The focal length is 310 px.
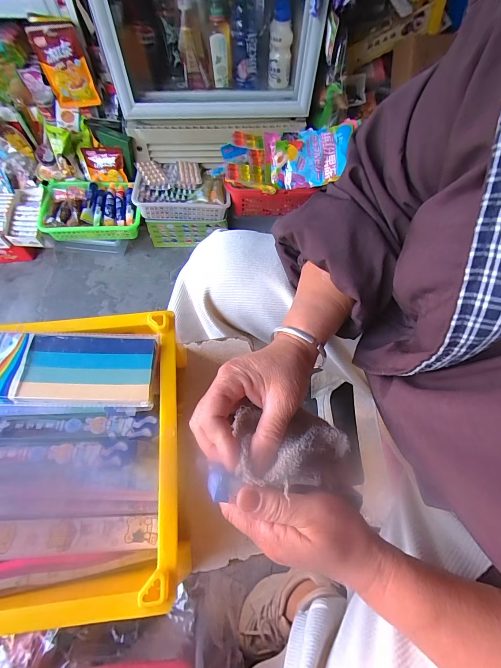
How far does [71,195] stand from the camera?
2.909 ft

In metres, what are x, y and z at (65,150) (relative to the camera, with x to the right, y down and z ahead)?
(-0.522, -0.517, 0.875)

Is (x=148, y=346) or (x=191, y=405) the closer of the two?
(x=148, y=346)

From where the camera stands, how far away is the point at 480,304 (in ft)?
0.437

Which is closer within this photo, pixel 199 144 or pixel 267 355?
pixel 267 355

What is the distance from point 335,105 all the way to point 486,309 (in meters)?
0.972

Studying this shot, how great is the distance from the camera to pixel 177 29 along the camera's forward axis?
77.9 centimetres

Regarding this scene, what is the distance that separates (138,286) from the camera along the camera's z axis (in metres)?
0.939

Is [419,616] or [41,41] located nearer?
[419,616]

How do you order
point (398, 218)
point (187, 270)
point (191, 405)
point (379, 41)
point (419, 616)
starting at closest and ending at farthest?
point (419, 616)
point (398, 218)
point (191, 405)
point (187, 270)
point (379, 41)

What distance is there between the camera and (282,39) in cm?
77.8

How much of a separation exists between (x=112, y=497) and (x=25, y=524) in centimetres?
6.3

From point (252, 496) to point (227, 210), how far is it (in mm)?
842

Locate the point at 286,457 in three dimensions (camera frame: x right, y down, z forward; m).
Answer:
(0.027, 0.091, 0.229)

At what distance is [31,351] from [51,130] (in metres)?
0.894

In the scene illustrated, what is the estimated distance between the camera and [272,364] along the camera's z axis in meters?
0.253

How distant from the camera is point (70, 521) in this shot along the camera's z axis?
0.250 meters

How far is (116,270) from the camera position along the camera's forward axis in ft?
3.099

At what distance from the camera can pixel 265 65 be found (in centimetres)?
86.8

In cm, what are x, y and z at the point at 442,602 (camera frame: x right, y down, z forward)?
(12.9, 18.0, 20.8)

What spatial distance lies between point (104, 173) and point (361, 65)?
85.5 cm

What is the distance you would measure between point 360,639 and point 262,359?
244 mm

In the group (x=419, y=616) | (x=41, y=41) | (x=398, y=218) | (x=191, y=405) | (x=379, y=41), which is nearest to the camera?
(x=419, y=616)
